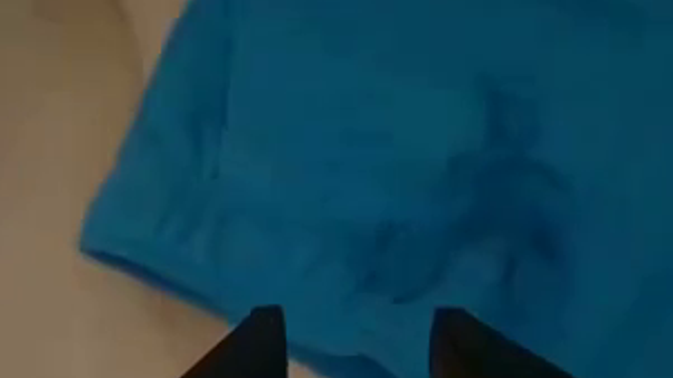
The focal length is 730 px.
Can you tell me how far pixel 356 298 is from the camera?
22.2 centimetres

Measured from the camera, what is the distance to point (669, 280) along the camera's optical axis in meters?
0.21

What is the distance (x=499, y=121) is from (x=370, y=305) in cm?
7.0

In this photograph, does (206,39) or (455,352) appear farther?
(206,39)

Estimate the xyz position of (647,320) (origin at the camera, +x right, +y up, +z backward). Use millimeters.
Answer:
(85, -37, -205)

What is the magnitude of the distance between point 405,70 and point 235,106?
0.06 meters

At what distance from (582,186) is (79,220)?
0.544 ft

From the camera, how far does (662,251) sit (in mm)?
209

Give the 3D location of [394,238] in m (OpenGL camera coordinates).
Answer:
(0.017, -0.015, -0.225)

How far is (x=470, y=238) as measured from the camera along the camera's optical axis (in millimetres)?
221

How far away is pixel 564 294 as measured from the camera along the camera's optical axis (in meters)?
0.21

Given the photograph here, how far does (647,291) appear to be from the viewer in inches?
8.15

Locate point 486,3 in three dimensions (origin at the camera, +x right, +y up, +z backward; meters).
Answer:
(0.049, 0.061, -0.243)

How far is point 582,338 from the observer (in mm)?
207

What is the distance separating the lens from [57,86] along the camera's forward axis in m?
0.27

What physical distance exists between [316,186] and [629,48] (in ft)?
0.34

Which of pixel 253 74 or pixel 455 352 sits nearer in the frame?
pixel 455 352

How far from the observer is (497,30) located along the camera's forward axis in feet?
0.79

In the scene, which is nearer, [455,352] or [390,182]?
[455,352]

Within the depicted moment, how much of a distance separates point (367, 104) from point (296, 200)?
0.129 ft

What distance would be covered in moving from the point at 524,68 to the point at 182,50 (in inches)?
4.65
